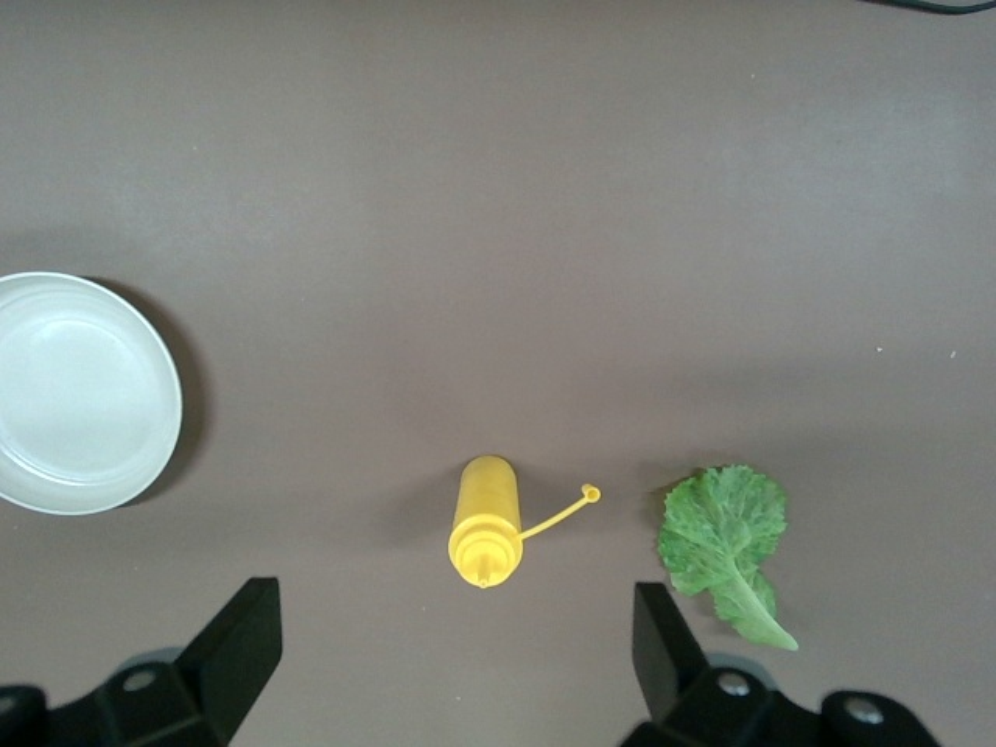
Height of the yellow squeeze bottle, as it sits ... 15.4cm.
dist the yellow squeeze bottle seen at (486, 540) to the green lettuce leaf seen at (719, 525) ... 24.0cm.
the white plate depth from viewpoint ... 49.9cm.
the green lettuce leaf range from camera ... 51.1cm.
